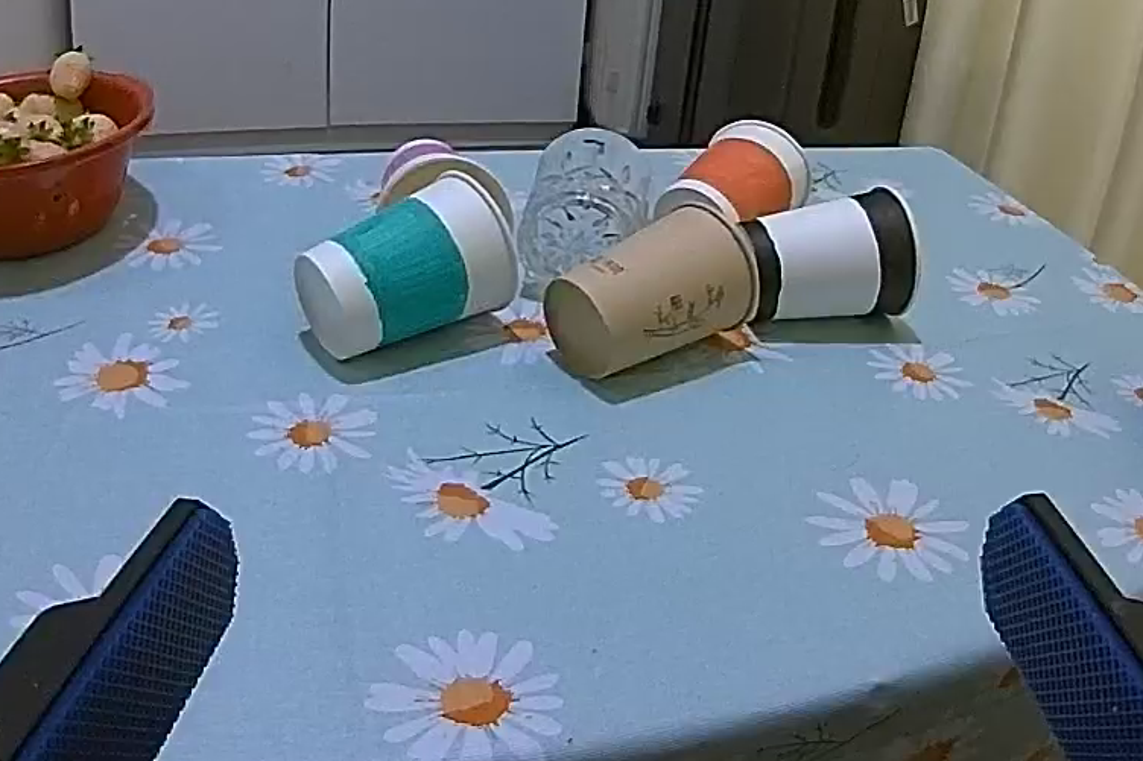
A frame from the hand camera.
What would a ruler say the tan cup @ (674, 283) is, lengthwise? In m, please.

0.103

